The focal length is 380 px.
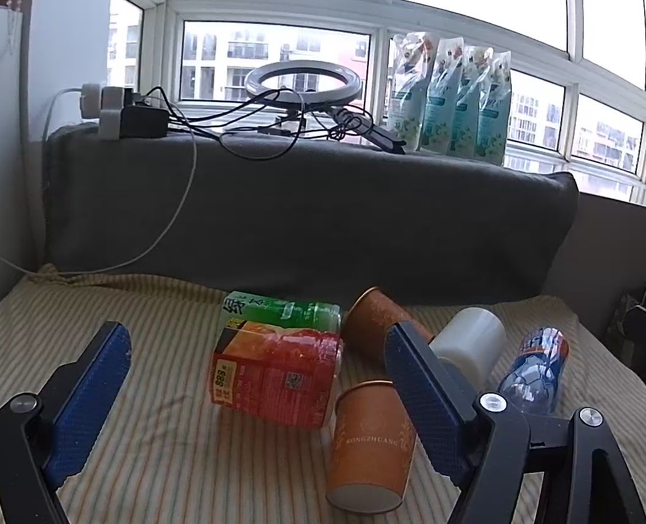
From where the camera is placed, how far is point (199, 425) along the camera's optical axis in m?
0.28

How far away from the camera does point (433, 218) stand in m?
0.52

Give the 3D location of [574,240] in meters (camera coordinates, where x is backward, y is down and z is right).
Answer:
(-0.578, -0.025, 0.461)

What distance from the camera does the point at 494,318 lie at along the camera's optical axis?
36.8 centimetres

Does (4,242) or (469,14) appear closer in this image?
(4,242)

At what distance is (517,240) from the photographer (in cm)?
55.4

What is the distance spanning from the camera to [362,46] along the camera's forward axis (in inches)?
44.25

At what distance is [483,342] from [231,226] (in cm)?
32.9

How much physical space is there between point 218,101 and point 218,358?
1.07m

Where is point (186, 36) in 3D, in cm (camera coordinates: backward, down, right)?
(-102.1, -73.5, -42.3)

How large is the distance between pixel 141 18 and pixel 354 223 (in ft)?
3.21

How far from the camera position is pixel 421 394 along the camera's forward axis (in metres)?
0.09

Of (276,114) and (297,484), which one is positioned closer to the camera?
(297,484)

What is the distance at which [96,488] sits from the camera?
0.20 m

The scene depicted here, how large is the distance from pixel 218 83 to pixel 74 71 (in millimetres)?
683

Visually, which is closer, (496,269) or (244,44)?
(496,269)

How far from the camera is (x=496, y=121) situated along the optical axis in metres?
0.65

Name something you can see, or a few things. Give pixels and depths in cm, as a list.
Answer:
- red bottle [278, 377]: 26.8 cm
- orange paper cup [369, 441]: 23.1 cm
